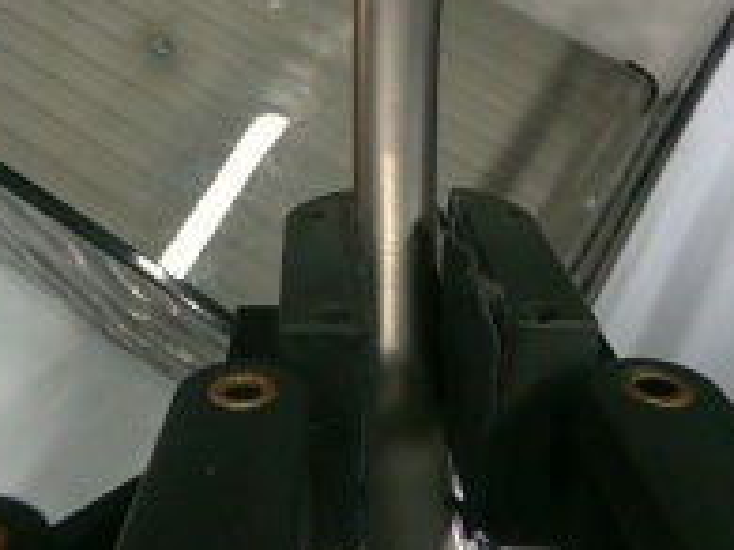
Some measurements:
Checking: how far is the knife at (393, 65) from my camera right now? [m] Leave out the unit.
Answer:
0.103
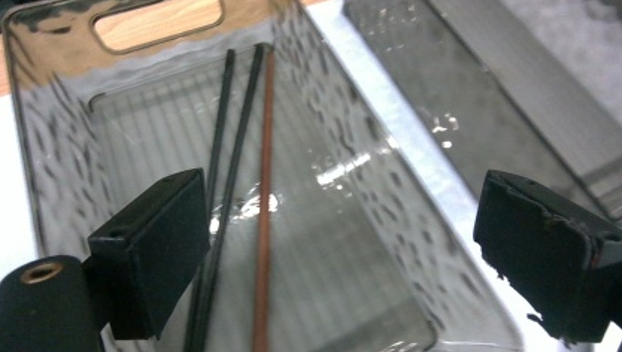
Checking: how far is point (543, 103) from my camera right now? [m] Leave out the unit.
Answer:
0.261
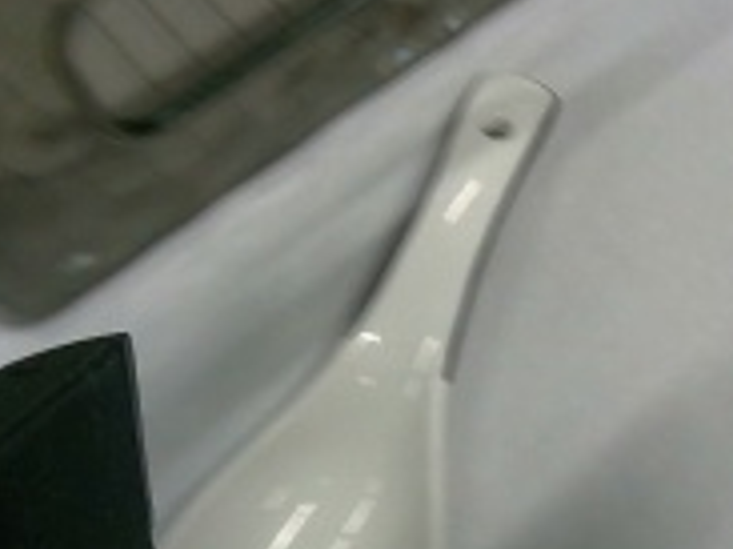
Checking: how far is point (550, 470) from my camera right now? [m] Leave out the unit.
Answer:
0.148
